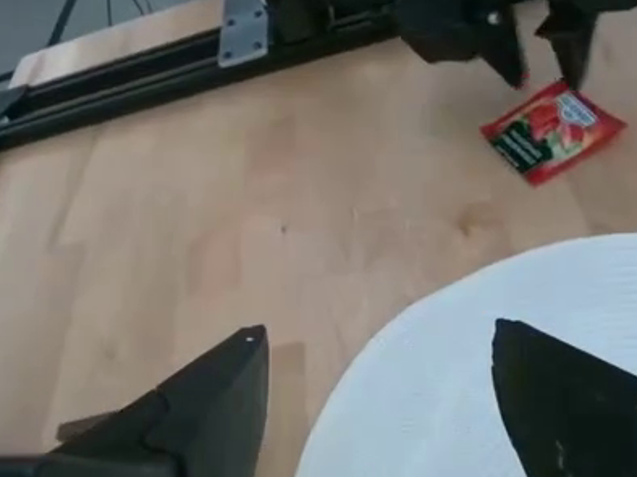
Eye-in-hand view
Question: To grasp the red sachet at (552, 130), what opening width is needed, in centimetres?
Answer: It measures about 7.4 cm.

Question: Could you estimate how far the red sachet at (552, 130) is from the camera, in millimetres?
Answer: That's 360 mm.

